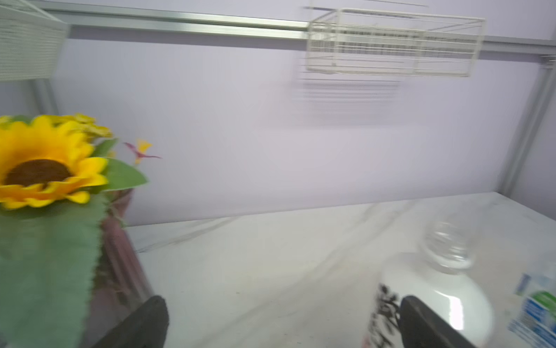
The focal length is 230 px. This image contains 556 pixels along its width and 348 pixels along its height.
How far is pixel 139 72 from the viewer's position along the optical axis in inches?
18.49

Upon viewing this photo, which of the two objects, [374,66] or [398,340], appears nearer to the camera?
[398,340]

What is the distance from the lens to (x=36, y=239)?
14.3cm

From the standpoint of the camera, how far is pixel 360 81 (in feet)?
1.807

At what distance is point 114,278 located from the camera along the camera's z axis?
253 millimetres

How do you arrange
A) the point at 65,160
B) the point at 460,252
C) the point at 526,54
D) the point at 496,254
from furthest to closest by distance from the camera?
the point at 526,54 > the point at 496,254 > the point at 65,160 > the point at 460,252

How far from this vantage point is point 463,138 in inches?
25.87

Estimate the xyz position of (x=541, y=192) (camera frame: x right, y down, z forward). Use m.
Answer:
(0.769, 0.051, 0.658)

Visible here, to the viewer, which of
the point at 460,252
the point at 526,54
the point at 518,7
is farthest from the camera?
the point at 526,54

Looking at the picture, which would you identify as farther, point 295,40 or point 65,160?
point 295,40

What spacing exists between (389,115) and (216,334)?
573mm

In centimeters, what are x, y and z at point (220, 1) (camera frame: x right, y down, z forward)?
(-10.4, -29.6, 44.0)

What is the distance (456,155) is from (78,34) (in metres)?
0.927

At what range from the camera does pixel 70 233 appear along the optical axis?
15.2 cm

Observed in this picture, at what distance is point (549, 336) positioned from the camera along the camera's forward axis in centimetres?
22.2

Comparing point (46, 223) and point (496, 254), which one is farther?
point (496, 254)

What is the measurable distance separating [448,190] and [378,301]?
709 millimetres

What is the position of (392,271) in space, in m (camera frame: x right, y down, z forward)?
(0.086, 0.068, 0.172)

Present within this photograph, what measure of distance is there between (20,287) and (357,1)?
59.5cm

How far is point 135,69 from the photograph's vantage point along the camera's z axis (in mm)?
467

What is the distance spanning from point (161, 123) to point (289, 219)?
13.58 inches

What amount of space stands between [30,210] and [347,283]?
399 millimetres

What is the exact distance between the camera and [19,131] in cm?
16.5
